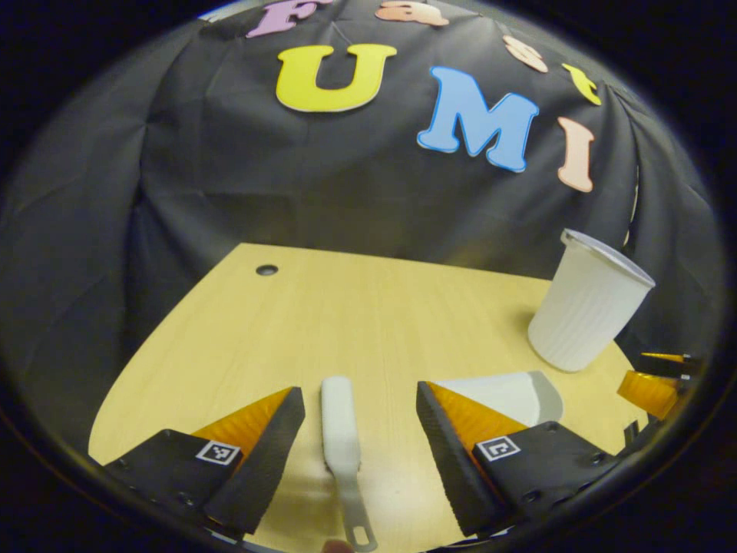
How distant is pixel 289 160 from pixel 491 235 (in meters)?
0.693

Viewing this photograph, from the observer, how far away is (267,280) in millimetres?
539

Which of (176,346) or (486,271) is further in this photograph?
(486,271)

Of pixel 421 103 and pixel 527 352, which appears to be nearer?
pixel 527 352

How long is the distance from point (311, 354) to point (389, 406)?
0.153 m

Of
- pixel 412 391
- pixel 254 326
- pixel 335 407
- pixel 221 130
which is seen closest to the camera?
pixel 335 407

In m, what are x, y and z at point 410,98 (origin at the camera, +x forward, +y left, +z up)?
(0.519, -0.130, 0.586)

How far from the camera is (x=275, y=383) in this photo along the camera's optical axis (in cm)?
29.3

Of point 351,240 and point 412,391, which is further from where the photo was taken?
point 351,240

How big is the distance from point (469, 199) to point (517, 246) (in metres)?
0.276

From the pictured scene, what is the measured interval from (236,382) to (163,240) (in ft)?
2.475

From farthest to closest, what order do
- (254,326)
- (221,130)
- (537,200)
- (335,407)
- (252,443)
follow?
(537,200)
(221,130)
(254,326)
(335,407)
(252,443)

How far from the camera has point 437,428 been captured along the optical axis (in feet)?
0.307

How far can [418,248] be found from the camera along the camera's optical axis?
752mm

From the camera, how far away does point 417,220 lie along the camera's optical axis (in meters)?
0.712

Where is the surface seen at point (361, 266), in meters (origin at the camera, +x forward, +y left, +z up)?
(0.676, 0.018, 0.033)

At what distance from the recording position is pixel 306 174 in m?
0.638

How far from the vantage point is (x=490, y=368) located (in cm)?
37.0

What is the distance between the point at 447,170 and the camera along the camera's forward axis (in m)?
0.643

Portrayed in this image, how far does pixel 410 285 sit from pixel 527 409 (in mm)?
430

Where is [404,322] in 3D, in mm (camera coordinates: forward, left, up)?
(465, -70, -103)

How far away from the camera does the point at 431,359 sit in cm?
38.0

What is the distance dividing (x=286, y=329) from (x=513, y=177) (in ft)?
2.717
